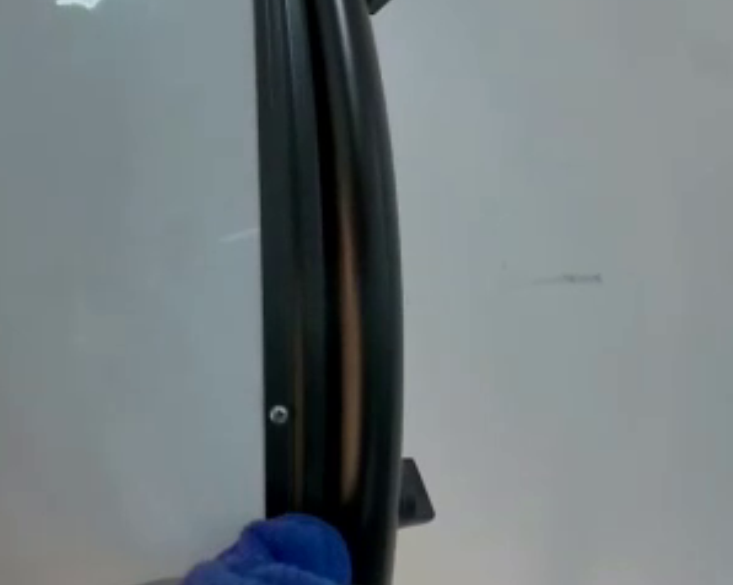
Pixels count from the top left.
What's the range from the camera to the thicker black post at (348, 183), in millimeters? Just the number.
131
